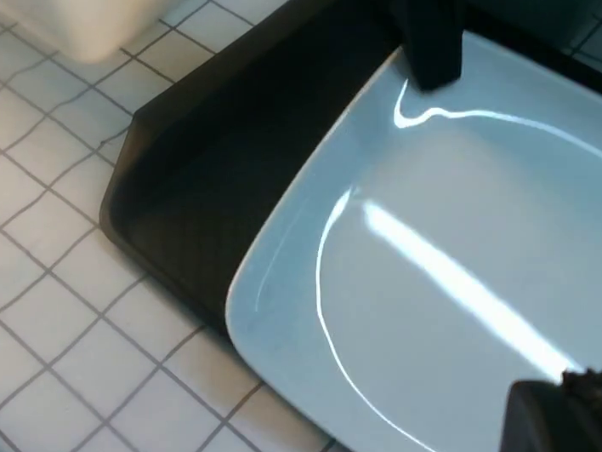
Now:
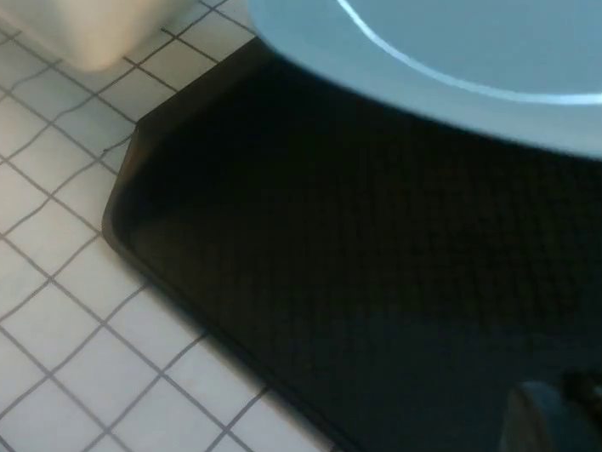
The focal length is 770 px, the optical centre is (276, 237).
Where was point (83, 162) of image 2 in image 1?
[80, 154]
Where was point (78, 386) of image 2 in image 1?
[76, 378]
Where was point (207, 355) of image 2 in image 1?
[206, 347]
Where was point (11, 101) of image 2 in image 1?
[8, 93]
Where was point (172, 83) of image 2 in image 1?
[169, 75]
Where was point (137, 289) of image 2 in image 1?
[135, 282]
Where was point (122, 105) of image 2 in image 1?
[119, 97]
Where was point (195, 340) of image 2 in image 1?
[193, 333]
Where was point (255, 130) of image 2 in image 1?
[253, 122]
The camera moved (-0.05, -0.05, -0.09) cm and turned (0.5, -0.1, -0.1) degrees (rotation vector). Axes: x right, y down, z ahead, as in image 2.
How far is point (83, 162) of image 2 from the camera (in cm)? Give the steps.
In image 1: (80, 154)
Lens distortion: small
Corrected for the turn = (80, 154) rotated by (-0.5, 0.1, 0.1) degrees = (82, 160)
Shift in y = 160 - 162 = -2 px, too small to triangulate
Depth ≈ 51.1 cm
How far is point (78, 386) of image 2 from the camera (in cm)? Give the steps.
In image 1: (76, 378)
Lens distortion: small
Corrected for the turn = (76, 378) rotated by (-0.5, 0.1, 0.1) degrees = (77, 385)
Shift in x = 77 - 78 = -1 px, too small to triangulate
Depth ≈ 42.1 cm
